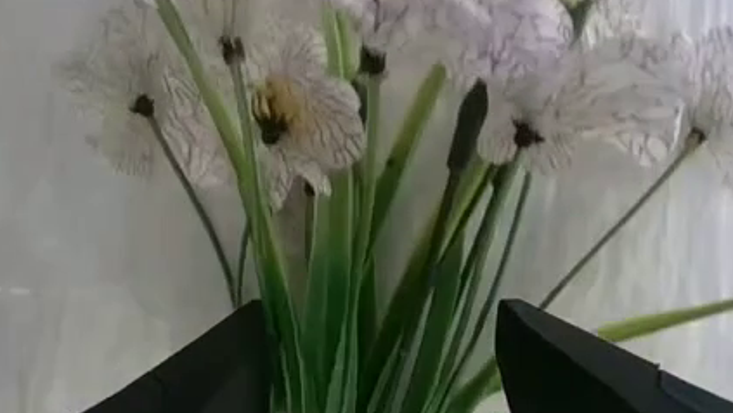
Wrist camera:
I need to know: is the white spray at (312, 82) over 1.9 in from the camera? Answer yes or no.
yes
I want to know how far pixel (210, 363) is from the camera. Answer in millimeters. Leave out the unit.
75
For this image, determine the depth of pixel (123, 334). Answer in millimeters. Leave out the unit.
125
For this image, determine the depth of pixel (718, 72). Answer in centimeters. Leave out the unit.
11.4
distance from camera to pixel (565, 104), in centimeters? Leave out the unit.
10.8
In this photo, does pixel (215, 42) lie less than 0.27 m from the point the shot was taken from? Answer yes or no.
yes
